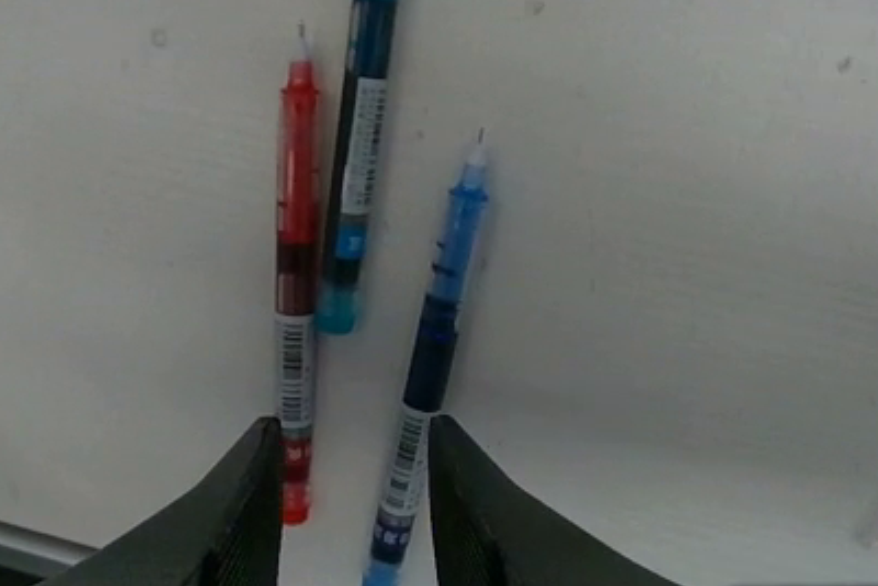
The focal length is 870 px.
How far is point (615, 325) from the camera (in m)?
0.193
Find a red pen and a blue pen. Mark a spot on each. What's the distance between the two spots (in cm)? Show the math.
Red pen: pixel (297, 178), depth ≈ 19.5 cm
Blue pen: pixel (433, 347), depth ≈ 19.9 cm
Gap in the image plane ≈ 4.9 cm
Depth gap = 19.9 − 19.5 = 0.4 cm
Distance = √(gap in the image plane² + depth gap²) = √(4.9² + 0.4²) = 4.9 cm
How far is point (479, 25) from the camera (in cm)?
18.1
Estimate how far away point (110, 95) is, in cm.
20.7
